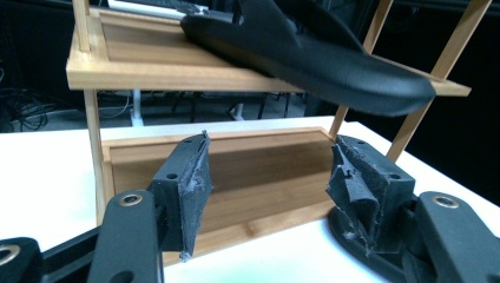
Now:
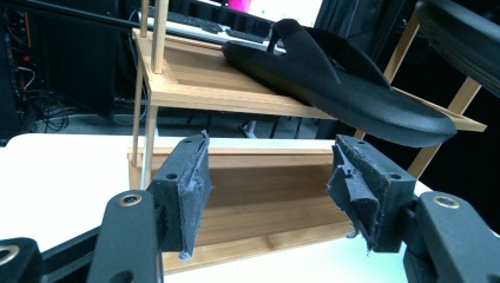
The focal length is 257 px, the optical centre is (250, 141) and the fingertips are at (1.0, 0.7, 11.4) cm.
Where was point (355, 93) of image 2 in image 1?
[319, 58]
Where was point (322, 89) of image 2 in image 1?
[283, 56]
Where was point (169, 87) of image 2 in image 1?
[93, 66]
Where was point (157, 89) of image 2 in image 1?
[76, 68]
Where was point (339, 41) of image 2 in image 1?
[307, 5]
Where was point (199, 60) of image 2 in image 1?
[152, 37]
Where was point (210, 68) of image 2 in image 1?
[162, 45]
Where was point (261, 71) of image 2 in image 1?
[218, 43]
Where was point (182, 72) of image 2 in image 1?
[121, 49]
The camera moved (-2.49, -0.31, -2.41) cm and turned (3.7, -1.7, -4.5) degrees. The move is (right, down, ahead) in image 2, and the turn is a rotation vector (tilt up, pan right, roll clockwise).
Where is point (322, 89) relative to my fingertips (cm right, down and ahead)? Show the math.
Same point in image 1: (283, 56)
Lens distortion: small
Without the rotation = (283, 56) rotated by (-3.7, 1.7, 4.5) degrees = (296, 77)
Disparity in x = 296 - 322 = -26 px
Pixels from centre = 296 - 250 = 46 px
Depth = (focal length * move right - pixels from centre * move ahead) / disparity = (257 * (-2.49) - 46 * (-2.41)) / (-26) = (-639.93 - (-110.86)) / (-26) = -529.07 / (-26) = 20.3 cm
Right of the camera = (x - centre x) * depth / focal length = (322 - 250) * 20.3 / 257 = 5.7 cm
Down from the camera = (y - centre y) * depth / focal length = (89 - 141) * 20.3 / 257 = -4.1 cm
From the fingertips = (right, down, depth) - fingertips = (5.7, -4.1, 20.3) - (1.0, 0.7, 11.4) = (4.7, -4.8, 8.9) cm
Would closing now pinch that exact spot? no
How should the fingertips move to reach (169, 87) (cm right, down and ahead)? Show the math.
Same point in image 1: (93, 66)
Lens distortion: small
Without the rotation = (93, 66) rotated by (-3.7, 1.7, 4.5) degrees = (111, 73)
Disparity in x = 111 - 169 = -58 px
Pixels from centre = 111 - 250 = -139 px
Depth = (focal length * move right - pixels from centre * move ahead) / disparity = (257 * (-2.49) - (-139) * (-2.41)) / (-58) = (-639.93 - 334.99) / (-58) = -974.92 / (-58) = 16.8 cm
Right of the camera = (x - centre x) * depth / focal length = (169 - 250) * 16.8 / 257 = -5.3 cm
Down from the camera = (y - centre y) * depth / focal length = (87 - 141) * 16.8 / 257 = -3.5 cm
From the fingertips = (right, down, depth) - fingertips = (-5.3, -3.5, 16.8) - (1.0, 0.7, 11.4) = (-6.3, -4.2, 5.4) cm
Would closing now pinch that exact spot? no
